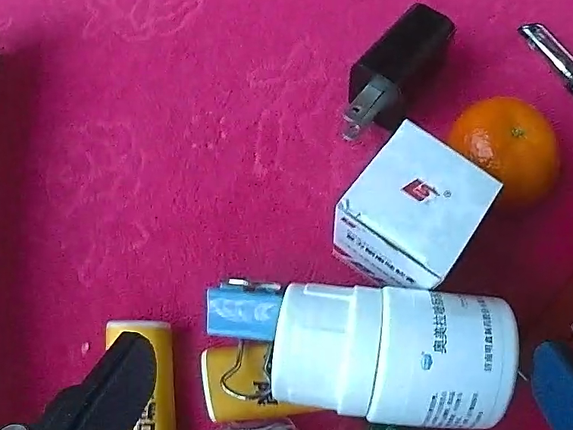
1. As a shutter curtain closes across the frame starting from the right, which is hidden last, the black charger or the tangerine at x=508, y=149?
the black charger
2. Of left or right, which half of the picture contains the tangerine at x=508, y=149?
right
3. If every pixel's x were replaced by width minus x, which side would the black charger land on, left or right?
left
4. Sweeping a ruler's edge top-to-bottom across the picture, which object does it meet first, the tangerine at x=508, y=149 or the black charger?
the black charger
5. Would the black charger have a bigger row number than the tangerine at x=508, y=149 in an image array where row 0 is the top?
no
